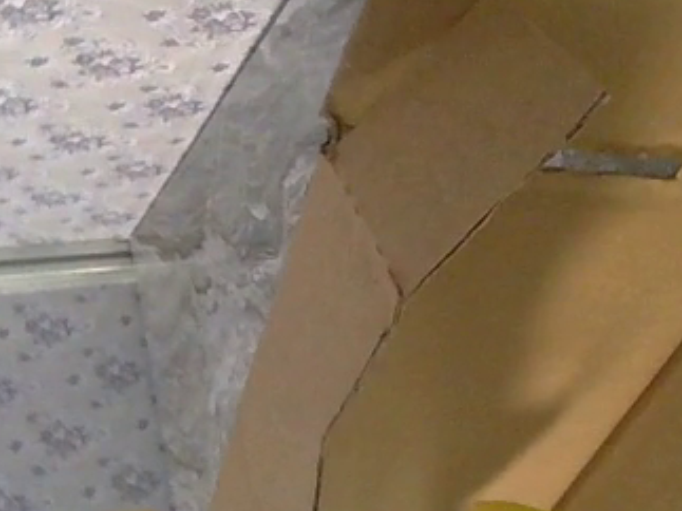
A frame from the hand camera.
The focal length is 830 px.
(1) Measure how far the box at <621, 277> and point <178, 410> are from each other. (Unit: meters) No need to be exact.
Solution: 0.61m
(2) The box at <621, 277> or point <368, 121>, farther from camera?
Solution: the box at <621, 277>
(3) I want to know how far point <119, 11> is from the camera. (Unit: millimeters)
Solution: 509mm
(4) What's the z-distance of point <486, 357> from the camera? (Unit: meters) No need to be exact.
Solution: 0.26m
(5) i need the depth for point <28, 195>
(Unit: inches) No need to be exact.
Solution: 29in
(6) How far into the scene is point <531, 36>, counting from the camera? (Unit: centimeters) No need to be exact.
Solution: 16cm
